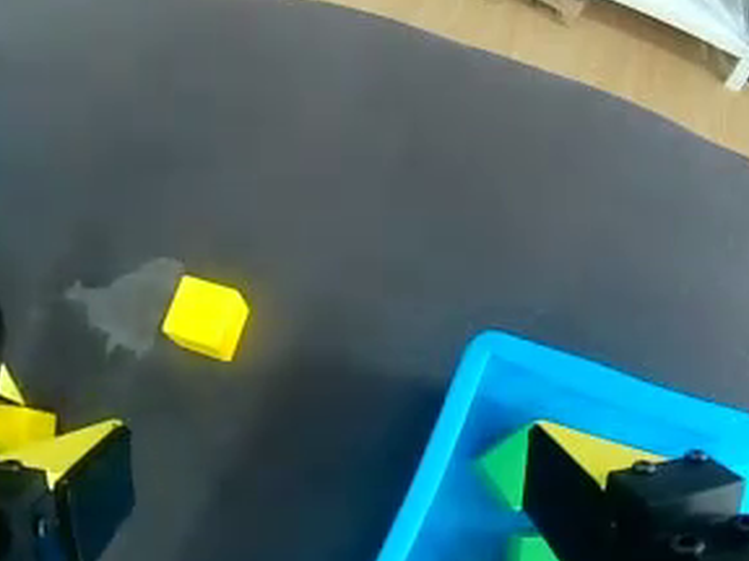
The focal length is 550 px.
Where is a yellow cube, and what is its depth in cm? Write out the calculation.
Location: (206, 320)
Opposite edges: (169, 305), (240, 329)
Span in pixels = sqrt((240 - 169)^2 + (329 - 305)^2) = 75 px
Physical span: about 3.7 cm
Depth = focal length * physical span / span in pixels = 550 * 3.7 / 75 = 27.1 cm
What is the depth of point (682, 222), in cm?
29.0
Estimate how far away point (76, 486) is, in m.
0.072
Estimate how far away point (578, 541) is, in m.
0.082
